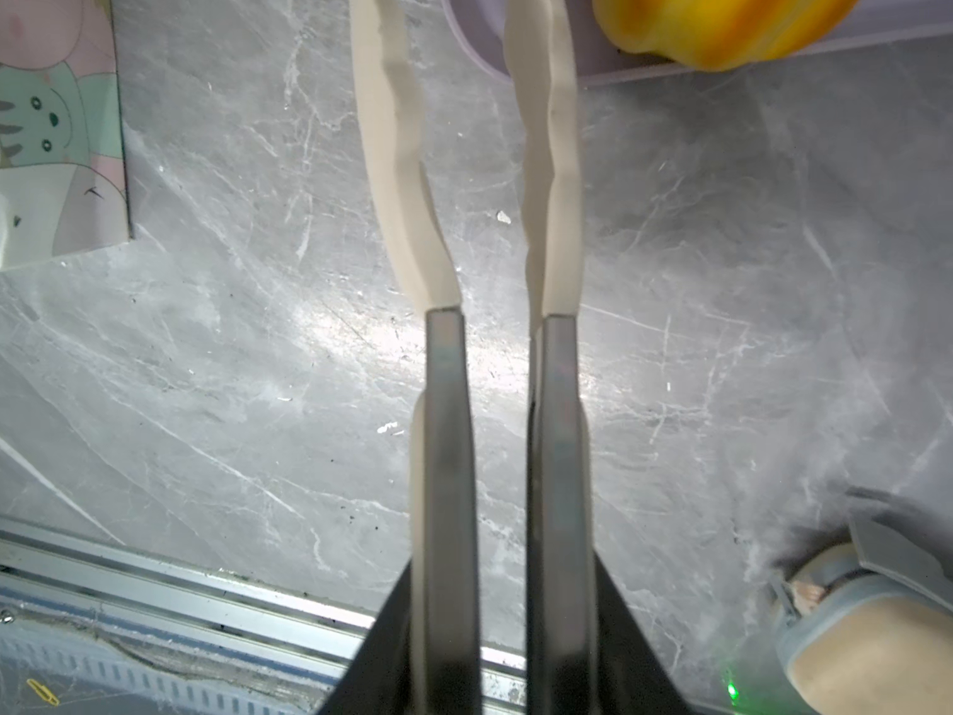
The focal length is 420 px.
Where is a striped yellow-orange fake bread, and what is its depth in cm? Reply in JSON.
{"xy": [715, 14], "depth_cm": 10.6}
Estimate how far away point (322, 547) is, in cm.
24.5
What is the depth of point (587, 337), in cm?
18.5
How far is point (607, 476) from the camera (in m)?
0.207
